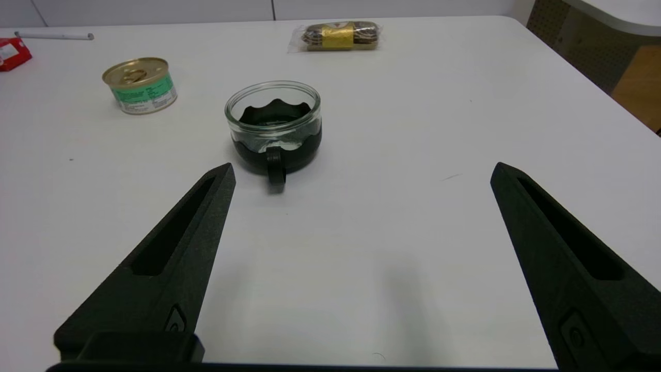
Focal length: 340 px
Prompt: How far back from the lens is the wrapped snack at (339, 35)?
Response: 20.1 inches

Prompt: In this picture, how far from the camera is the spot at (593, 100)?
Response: 15.7 inches

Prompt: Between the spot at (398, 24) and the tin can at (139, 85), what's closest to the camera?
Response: the tin can at (139, 85)

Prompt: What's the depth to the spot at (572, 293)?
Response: 3.5 inches

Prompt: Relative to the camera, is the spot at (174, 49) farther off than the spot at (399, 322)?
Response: yes

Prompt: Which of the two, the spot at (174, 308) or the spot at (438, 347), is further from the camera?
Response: the spot at (438, 347)

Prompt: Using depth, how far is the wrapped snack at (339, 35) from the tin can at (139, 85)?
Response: 11.4 inches

